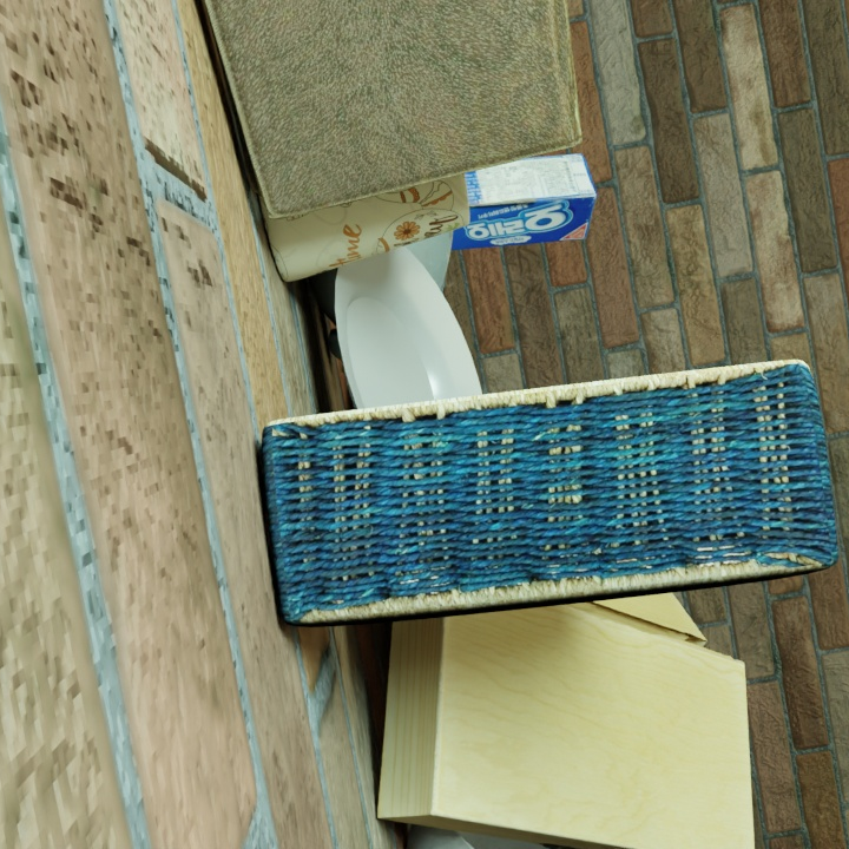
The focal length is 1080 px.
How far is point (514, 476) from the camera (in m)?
0.38
